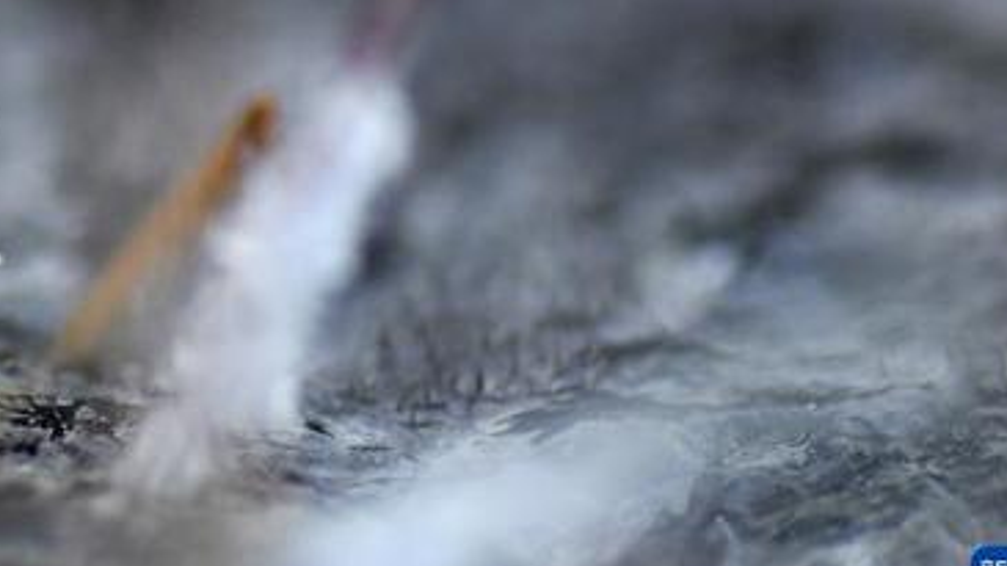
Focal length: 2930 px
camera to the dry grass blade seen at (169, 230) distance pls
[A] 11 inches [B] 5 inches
[B]
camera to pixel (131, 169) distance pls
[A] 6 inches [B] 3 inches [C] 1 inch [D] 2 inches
[A]
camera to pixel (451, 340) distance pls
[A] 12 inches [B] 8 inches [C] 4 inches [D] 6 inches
[D]
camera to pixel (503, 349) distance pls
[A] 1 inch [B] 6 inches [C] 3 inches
[B]
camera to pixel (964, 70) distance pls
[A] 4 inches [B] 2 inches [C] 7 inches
[C]
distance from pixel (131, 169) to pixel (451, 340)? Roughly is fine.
1 inch
